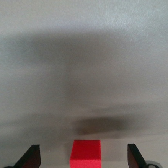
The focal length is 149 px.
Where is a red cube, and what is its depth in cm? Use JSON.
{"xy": [85, 162], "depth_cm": 16.5}
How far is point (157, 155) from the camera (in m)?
0.200
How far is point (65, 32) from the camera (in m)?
0.146
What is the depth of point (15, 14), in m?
0.141
